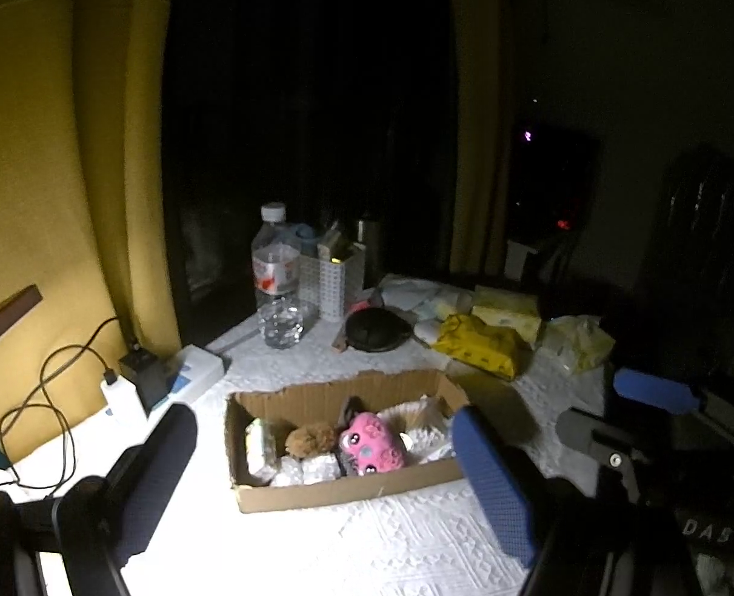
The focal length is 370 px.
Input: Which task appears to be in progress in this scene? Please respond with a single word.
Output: Sorting
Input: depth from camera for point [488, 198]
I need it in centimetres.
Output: 95.2 cm.
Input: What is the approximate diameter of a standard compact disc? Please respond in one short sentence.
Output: A standard compact disc is approximately 12 centimetres in diameter.
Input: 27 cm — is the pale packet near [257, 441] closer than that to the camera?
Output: No.
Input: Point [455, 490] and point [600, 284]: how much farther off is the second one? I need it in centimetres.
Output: 153.4 cm.
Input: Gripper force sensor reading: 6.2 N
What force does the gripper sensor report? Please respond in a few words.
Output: 6.2 N
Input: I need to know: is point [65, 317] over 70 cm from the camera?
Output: No.
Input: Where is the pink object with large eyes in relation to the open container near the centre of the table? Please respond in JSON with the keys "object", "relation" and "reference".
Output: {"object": "pink toy", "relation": "in", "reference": "cardboard box"}
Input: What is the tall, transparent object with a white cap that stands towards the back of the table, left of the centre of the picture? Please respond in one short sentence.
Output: It is a clear plastic bottle.
